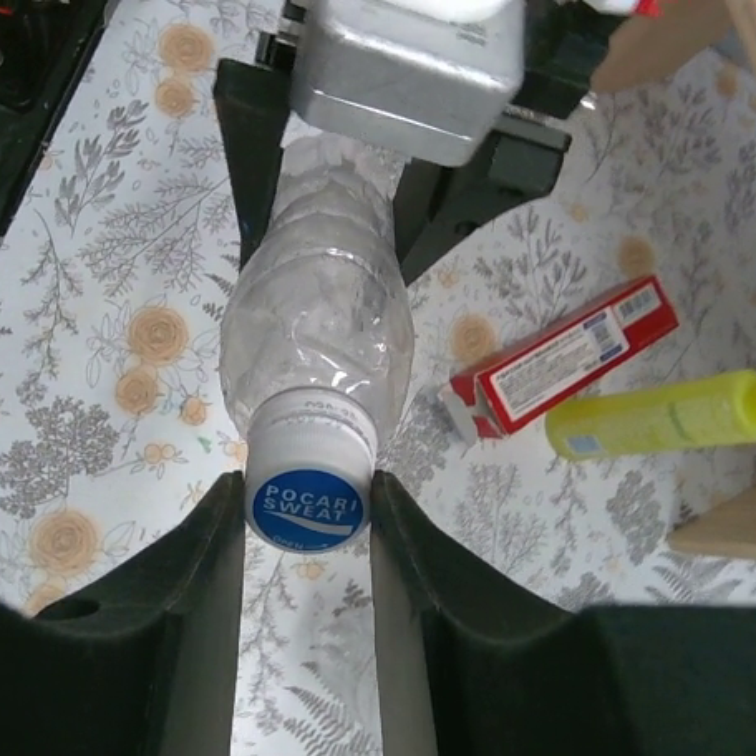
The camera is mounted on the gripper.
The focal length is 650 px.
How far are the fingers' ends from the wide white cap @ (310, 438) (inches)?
0.6 inches.
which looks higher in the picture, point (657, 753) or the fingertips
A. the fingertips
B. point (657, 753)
A
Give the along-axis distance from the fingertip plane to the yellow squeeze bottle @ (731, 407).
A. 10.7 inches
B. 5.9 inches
B
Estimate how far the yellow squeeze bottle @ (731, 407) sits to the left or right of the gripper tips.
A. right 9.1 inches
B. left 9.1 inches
A
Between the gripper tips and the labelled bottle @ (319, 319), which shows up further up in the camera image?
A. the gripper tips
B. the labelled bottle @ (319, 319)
B
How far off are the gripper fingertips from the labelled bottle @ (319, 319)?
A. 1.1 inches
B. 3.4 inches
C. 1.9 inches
C
